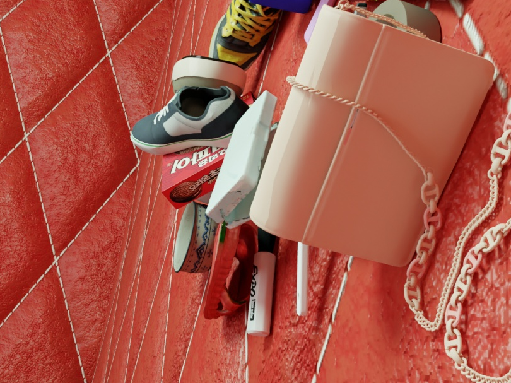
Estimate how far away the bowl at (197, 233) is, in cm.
90.4
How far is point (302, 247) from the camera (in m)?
0.498
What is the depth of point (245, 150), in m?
0.594
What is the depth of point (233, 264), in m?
0.671
